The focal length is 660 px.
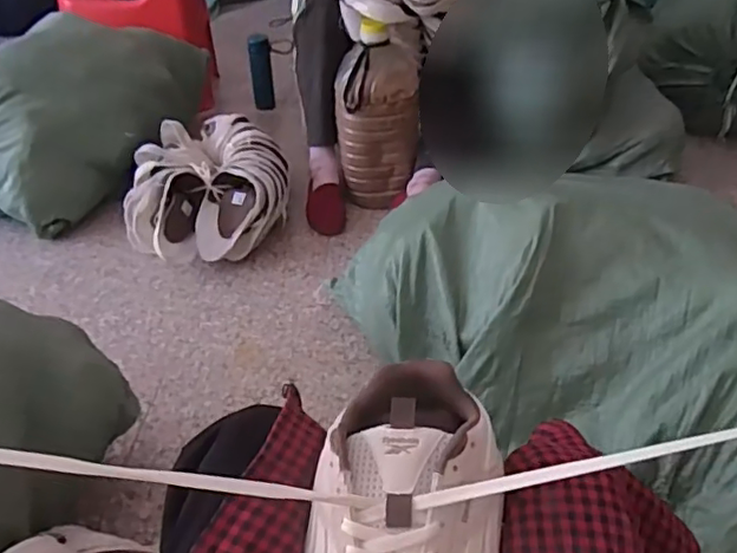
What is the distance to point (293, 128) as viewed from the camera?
2034mm

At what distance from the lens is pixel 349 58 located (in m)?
1.447

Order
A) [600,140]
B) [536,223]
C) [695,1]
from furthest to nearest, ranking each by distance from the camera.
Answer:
[695,1] → [600,140] → [536,223]

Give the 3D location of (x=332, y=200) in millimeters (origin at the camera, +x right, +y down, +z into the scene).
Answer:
(-82, -171, 1510)

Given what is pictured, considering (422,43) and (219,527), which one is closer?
(219,527)

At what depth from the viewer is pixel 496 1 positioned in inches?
59.19

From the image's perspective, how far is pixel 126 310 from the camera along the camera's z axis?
128.8 centimetres

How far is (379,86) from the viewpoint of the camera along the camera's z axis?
139.2cm

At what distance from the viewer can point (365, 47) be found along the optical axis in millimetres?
1402

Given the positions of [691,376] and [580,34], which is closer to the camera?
[691,376]

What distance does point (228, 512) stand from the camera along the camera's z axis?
40.8 cm

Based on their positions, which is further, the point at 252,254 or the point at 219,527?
the point at 252,254

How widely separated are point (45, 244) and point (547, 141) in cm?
112.1

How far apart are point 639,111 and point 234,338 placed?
1041mm

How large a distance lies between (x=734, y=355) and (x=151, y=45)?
1.555 meters

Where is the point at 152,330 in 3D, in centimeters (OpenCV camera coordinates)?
(-40.8, 10.3, 124.2)

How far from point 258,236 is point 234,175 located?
0.145 m

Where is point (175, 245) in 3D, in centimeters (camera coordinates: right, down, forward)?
(-40.4, -6.4, 138.6)

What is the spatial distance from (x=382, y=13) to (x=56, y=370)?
0.974 meters

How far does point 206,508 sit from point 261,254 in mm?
1056

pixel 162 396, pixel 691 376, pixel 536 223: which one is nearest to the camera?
pixel 691 376

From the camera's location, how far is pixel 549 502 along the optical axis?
1.337 ft

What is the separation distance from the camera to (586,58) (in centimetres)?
137.8
